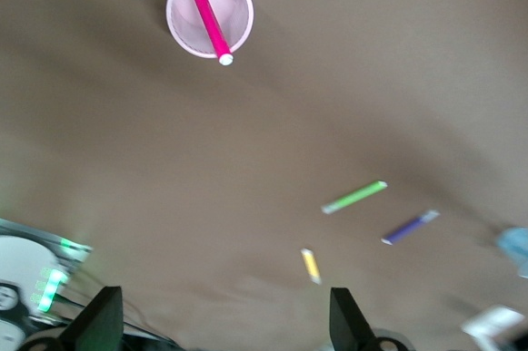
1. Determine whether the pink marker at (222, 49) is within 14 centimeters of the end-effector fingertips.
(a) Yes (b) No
b
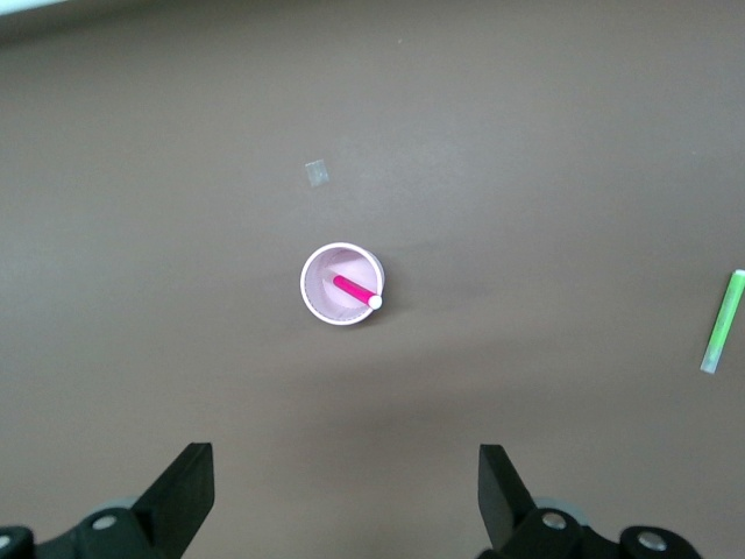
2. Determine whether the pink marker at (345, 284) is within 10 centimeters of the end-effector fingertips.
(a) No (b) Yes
a
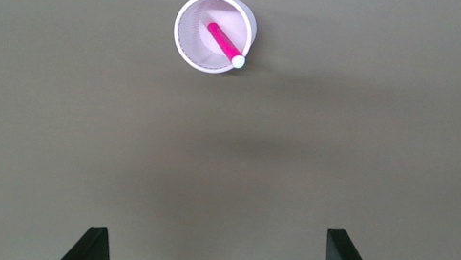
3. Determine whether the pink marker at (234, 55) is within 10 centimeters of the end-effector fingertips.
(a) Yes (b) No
b
